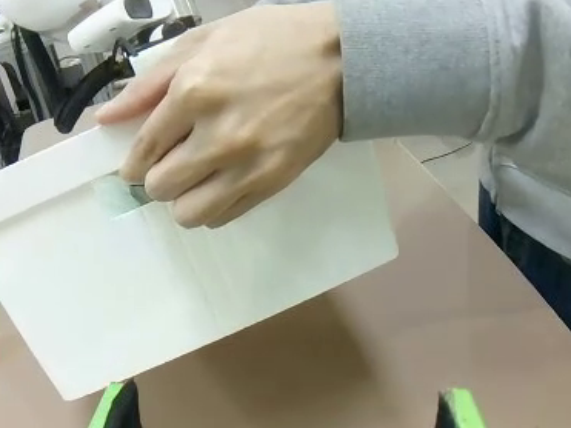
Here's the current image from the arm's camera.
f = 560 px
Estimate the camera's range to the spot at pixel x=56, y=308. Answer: 34.7 centimetres.
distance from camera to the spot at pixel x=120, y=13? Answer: 41.6 centimetres.
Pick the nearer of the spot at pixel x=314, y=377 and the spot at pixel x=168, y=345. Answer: The spot at pixel x=168, y=345.
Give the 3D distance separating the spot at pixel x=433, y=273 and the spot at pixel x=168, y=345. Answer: 33.7 centimetres.
